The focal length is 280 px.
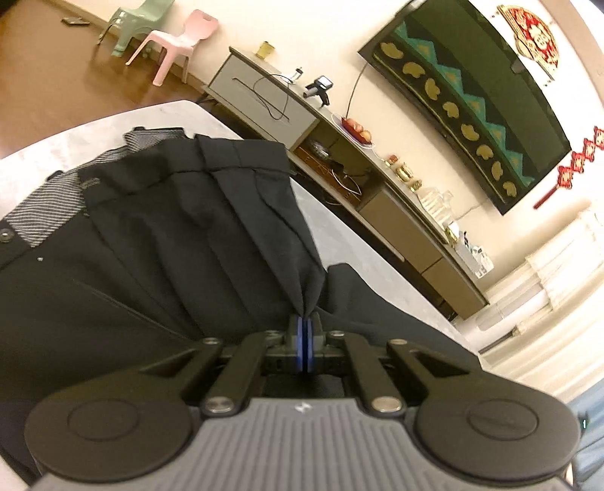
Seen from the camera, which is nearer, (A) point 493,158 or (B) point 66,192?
(B) point 66,192

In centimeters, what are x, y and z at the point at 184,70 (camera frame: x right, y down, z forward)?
(-78.0, -123.2, 142.7)

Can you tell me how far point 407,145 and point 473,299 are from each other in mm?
1080

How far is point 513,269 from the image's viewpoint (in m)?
1.84

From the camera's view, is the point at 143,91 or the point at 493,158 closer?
the point at 143,91

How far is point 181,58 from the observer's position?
138.2cm

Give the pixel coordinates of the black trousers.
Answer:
(158, 241)

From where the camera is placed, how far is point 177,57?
1371mm

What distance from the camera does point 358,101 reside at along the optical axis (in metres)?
1.46

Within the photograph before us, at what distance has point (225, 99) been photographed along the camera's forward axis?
1.28 meters

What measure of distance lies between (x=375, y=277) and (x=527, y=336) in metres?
1.99

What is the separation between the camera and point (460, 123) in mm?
1306

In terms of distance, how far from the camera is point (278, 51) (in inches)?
53.59

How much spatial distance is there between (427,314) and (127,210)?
1.742ft

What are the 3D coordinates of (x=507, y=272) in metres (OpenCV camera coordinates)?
(1.631, 0.106, 1.865)

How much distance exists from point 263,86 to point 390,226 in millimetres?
994

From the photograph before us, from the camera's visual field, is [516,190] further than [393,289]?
Yes

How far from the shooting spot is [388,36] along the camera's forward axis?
44.38 inches
